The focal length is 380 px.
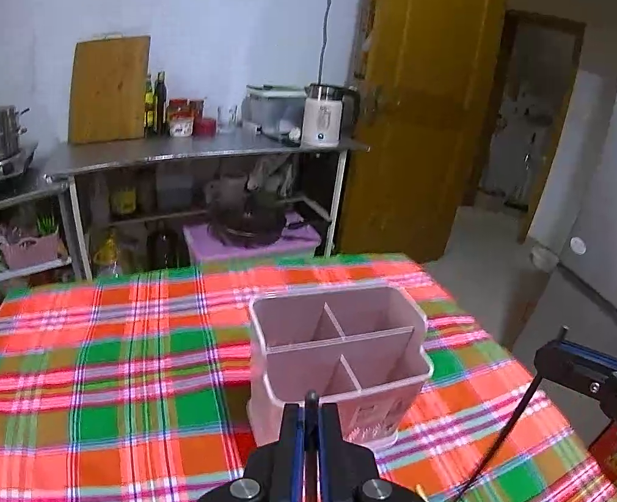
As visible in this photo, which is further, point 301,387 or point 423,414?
point 423,414

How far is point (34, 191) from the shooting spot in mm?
937

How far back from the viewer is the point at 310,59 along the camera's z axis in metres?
1.675

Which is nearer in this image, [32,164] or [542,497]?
[542,497]

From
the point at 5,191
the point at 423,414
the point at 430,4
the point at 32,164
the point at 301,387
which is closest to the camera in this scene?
the point at 301,387

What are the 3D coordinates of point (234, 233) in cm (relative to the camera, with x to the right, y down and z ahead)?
(-29.2, -7.4, 146.9)

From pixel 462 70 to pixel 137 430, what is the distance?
1.991m

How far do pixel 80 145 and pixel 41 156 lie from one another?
18.8 centimetres

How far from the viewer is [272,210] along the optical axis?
5.352 feet

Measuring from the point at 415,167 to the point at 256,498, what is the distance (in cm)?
190.5

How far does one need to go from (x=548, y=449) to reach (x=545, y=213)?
9.626 ft

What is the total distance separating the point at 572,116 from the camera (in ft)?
7.433

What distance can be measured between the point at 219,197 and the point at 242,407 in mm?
1363

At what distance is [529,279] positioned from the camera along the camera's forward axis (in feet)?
7.575

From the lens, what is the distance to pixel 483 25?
156.6cm

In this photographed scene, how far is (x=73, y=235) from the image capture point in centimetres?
109.8

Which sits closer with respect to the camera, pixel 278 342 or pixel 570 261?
pixel 278 342

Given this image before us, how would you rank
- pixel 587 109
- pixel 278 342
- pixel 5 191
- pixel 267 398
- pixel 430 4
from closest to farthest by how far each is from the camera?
1. pixel 267 398
2. pixel 278 342
3. pixel 5 191
4. pixel 430 4
5. pixel 587 109

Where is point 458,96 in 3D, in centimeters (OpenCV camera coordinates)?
(76.0, -82.9, 173.2)

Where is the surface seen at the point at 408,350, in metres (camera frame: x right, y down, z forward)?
(0.096, 0.093, 0.341)

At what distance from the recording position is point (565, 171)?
2.434 metres

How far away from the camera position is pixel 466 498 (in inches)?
11.53

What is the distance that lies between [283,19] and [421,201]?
1183mm
